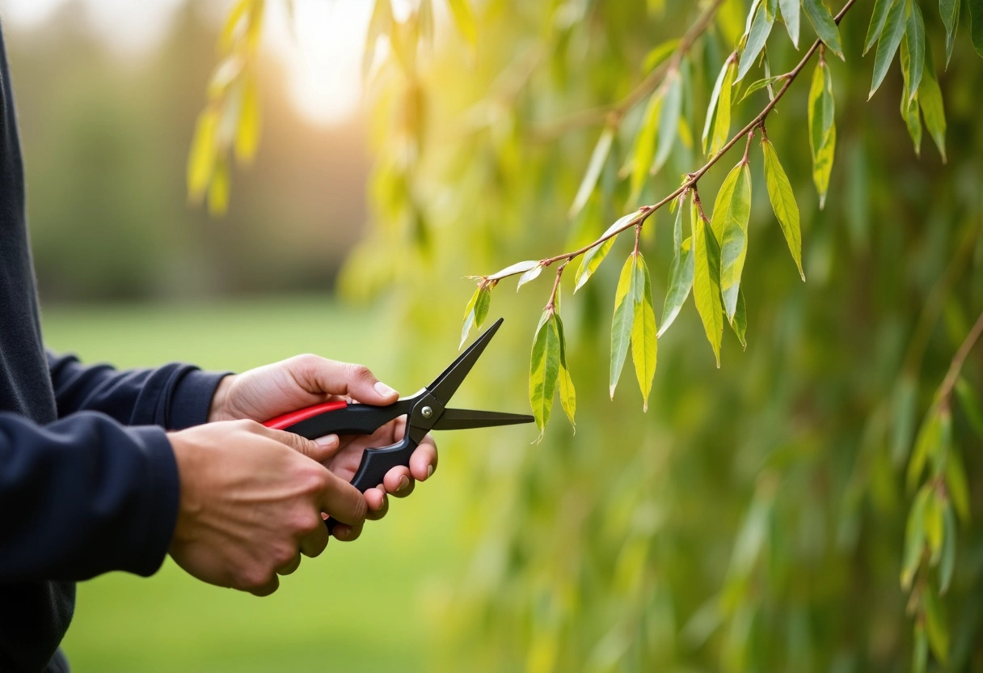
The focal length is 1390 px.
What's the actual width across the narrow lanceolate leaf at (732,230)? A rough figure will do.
2cm
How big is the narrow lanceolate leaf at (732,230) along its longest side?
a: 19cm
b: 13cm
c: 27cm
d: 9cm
d
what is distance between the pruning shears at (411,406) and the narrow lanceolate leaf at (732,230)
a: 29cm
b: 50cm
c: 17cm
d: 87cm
a
